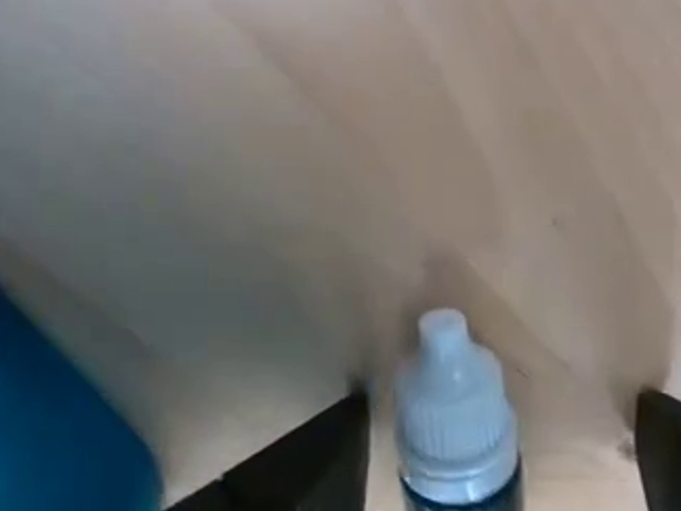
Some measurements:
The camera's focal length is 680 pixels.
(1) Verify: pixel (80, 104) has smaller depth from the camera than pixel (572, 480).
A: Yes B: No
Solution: A
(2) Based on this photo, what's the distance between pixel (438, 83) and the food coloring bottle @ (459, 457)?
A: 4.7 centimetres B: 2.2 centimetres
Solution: A
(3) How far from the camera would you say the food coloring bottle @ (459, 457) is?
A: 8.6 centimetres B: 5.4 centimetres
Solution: A
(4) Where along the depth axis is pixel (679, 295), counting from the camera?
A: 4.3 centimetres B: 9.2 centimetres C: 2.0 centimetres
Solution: B
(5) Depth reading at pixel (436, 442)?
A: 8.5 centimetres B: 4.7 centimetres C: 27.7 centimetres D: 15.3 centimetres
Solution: A
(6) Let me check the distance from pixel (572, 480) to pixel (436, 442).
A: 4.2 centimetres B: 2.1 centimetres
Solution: A
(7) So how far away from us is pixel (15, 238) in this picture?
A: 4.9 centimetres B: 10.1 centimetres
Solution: B
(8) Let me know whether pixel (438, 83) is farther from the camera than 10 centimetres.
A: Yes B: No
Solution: B
